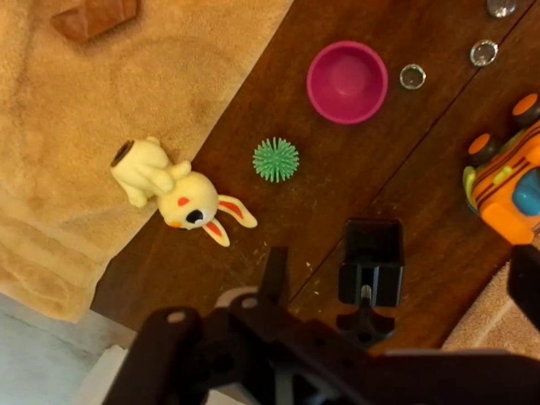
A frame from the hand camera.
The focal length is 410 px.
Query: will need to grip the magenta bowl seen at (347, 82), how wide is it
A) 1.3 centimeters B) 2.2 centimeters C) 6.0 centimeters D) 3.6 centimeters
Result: C
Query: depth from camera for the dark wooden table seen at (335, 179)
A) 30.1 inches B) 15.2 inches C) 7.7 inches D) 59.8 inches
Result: B
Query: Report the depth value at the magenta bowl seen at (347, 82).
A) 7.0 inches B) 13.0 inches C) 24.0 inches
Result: B
